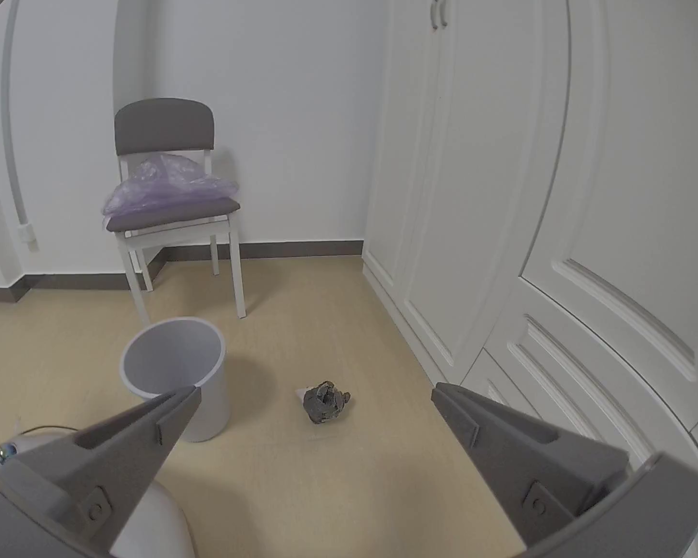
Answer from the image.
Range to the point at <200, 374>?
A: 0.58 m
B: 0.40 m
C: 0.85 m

A

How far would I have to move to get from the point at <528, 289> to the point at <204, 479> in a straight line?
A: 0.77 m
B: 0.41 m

A

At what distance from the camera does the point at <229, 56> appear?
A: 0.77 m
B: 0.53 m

A

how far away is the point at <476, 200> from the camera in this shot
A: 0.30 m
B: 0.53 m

B

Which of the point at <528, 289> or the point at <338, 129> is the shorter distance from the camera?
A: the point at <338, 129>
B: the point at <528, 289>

B

